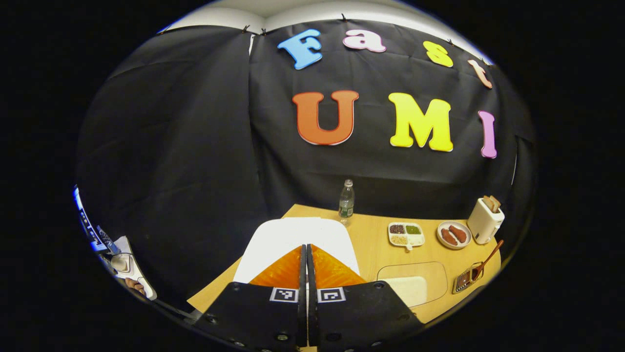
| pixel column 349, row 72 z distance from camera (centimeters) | 57.1 |
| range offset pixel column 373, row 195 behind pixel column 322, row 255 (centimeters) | 57.6 |
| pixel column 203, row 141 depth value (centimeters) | 56.2 |
